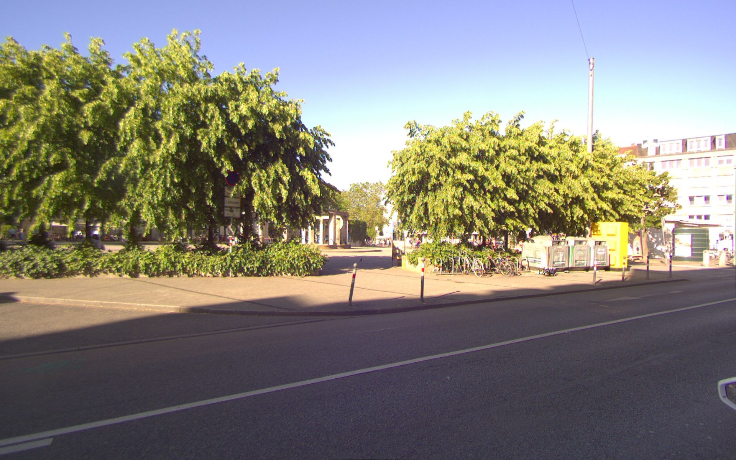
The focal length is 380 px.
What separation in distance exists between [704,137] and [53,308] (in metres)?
87.7

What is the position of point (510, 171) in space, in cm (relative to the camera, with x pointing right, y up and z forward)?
(617, 260, 1667)

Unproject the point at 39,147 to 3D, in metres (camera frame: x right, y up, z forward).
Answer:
(-9.74, 2.40, 11.08)

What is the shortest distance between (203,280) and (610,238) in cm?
1930

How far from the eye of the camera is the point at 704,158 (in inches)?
2682

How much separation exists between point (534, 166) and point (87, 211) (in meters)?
17.9

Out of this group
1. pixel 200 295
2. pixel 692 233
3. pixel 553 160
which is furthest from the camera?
pixel 692 233

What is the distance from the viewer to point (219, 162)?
41.4ft

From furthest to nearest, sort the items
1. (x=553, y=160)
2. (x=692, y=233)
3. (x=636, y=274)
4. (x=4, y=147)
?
(x=692, y=233)
(x=553, y=160)
(x=636, y=274)
(x=4, y=147)

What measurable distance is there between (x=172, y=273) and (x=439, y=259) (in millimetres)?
10124

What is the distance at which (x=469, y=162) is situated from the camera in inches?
601

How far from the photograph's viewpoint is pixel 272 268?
1396 centimetres

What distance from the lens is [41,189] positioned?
1199cm

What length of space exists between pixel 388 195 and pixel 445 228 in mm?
3079

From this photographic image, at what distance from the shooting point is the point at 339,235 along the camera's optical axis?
37069mm

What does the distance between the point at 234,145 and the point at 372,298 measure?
6901mm

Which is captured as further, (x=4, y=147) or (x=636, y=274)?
(x=636, y=274)

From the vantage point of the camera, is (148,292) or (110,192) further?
(110,192)

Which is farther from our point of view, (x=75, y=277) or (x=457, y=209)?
(x=457, y=209)

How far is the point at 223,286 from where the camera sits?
422 inches

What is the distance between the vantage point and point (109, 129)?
1168 centimetres

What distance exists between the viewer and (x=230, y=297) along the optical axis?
30.0ft

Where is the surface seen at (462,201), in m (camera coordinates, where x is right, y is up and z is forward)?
(3.74, 1.21, 15.34)
